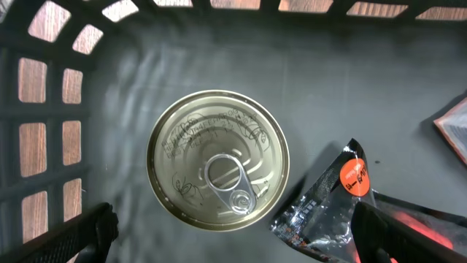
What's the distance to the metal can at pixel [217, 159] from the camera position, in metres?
0.126 metres or so.
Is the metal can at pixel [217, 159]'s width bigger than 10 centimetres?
no
